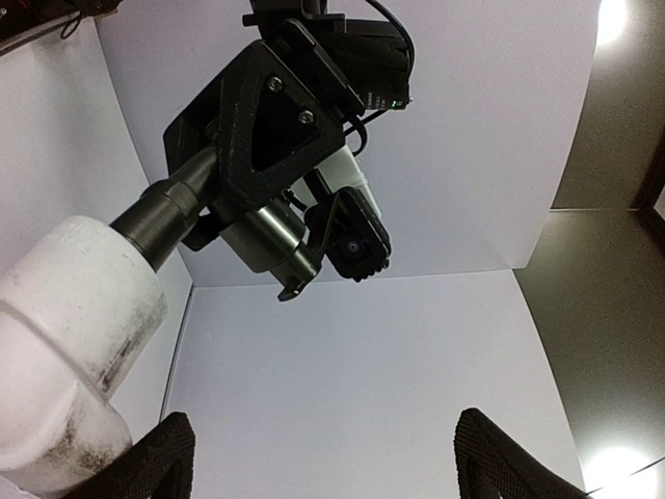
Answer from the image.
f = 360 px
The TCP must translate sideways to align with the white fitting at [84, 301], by 5 cm left.
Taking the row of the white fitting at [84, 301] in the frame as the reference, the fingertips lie below it.
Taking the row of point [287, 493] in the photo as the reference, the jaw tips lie above it.
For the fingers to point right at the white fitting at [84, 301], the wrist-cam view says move up.
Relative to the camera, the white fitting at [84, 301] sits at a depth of 6 cm.
